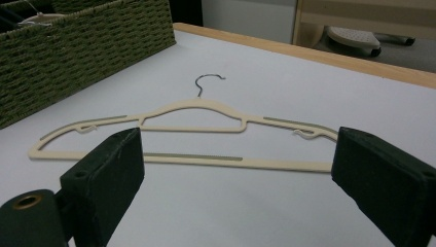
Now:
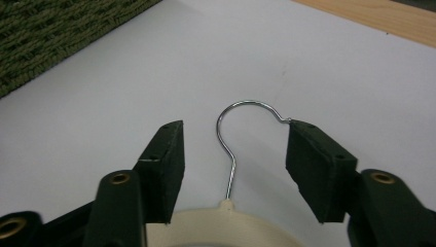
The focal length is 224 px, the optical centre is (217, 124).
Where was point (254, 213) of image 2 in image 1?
[206, 100]
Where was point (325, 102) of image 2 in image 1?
[239, 73]
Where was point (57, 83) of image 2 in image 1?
[125, 74]
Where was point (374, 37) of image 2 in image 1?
[266, 54]
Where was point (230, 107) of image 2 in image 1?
[201, 77]
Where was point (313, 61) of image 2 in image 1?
[238, 62]
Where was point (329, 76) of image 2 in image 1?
[243, 66]
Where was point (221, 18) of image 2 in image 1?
[201, 50]
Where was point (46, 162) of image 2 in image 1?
[125, 95]
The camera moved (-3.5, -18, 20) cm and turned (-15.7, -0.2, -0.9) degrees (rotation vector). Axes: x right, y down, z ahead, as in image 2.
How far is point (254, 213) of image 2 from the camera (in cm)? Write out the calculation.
Match in image 1: (206, 100)
Lens distortion: small
Corrected for the turn = (206, 100) rotated by (15.7, 0.2, 0.9) degrees = (207, 34)
Parallax in y = 34 - 213 = -179 px
Pixels from centre = 34 - 124 = -90 px
Depth = (focal length * move down - pixels from centre * move ahead) / parallax = (224 * (-18) - (-90) * 20) / (-179) = (-4032 - (-1800)) / (-179) = -2232 / (-179) = 12.5 cm
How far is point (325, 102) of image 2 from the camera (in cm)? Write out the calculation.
Match in image 1: (239, 73)
Lens distortion: small
Corrected for the turn = (239, 73) rotated by (15.7, 0.2, 0.9) degrees = (244, 3)
Parallax in y = 3 - 102 = -99 px
Pixels from centre = 3 - 124 = -121 px
Depth = (focal length * move down - pixels from centre * move ahead) / parallax = (224 * (-18) - (-121) * 20) / (-99) = (-4032 - (-2420)) / (-99) = -1612 / (-99) = 16.3 cm
